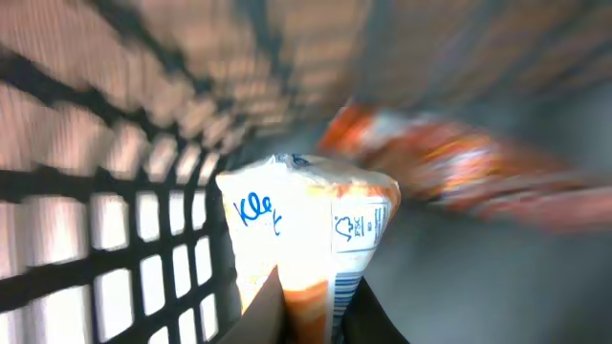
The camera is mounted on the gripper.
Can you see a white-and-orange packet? yes
